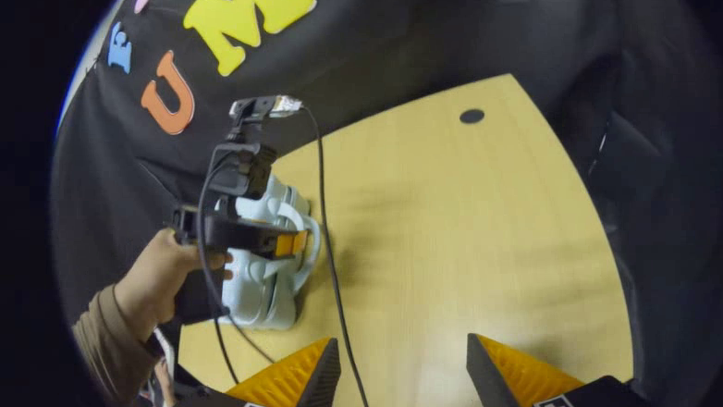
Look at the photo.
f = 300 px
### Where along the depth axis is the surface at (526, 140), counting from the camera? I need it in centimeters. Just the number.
46.3

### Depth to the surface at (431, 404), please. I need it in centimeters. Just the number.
26.9

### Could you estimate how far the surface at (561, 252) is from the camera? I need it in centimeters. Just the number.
31.5

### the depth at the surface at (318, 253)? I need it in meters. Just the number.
0.510

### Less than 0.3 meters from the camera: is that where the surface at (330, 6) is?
no

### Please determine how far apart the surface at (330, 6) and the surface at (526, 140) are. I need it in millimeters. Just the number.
543

